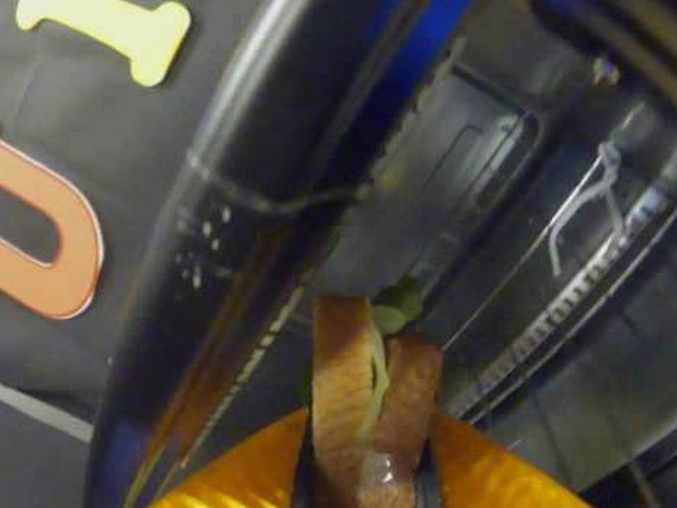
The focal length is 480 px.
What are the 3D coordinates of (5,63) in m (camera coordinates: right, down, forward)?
(-0.486, -0.303, 0.515)

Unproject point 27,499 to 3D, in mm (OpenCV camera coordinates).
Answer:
(-557, 505, 605)

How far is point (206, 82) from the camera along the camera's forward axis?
0.499 metres

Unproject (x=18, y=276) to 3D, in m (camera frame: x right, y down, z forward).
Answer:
(-0.506, 0.047, 0.639)

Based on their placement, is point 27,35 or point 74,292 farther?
point 74,292

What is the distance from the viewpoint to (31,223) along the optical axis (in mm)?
600

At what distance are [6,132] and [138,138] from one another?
0.241 m

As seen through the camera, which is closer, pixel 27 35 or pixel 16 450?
pixel 27 35

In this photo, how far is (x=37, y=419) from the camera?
2.343 feet

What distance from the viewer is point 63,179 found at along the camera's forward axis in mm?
565

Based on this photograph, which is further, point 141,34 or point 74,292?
point 74,292

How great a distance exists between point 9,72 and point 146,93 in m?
0.254

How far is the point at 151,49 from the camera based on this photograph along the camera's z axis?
1.596 feet

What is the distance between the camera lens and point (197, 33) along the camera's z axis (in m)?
0.474

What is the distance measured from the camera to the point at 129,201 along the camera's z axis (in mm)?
568

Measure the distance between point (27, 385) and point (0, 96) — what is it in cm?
58.1

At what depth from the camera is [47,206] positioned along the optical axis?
58.4 cm

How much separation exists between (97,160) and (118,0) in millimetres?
235

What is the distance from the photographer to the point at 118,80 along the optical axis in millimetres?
506

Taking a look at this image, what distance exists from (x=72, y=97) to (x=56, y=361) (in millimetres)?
490

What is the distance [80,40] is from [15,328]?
53.9 cm
